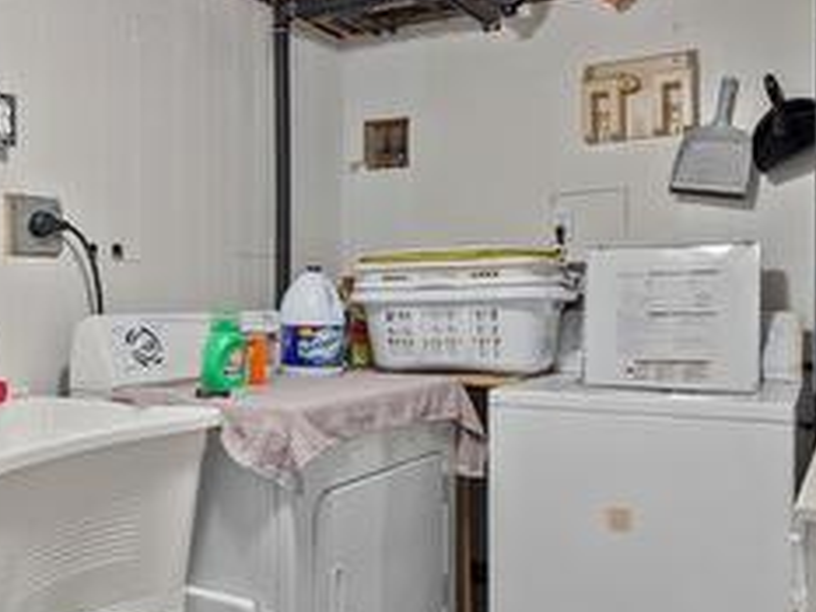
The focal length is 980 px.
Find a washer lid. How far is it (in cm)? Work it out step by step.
Location: (653, 400)
Edge pixels: (492, 396), (796, 403)
Span in the image = sqrt((796 - 492)**2 + (403 - 396)**2) = 304 px
Actual span ~ 64.5 cm
Distance = focal length * actual span / span in the image = 980 * 64.5 / 304 = 207.9 cm
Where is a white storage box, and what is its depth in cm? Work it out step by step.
Location: (464, 309)
Edge pixels: (355, 302), (565, 306)
Span in the image = sqrt((565 - 355)**2 + (306 - 302)**2) = 210 px
Actual span ~ 53.3 cm
Distance = focal length * actual span / span in the image = 980 * 53.3 / 210 = 248.7 cm
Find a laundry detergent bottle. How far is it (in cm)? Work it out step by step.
Location: (313, 326)
Edge pixels: (313, 267), (313, 375)
Span in the image = 375 - 267 = 108 px
Actual span ~ 27.8 cm
Distance = focal length * actual span / span in the image = 980 * 27.8 / 108 = 252.3 cm
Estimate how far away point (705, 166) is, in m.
2.509
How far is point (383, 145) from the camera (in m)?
3.139
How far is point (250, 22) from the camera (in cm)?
280.2
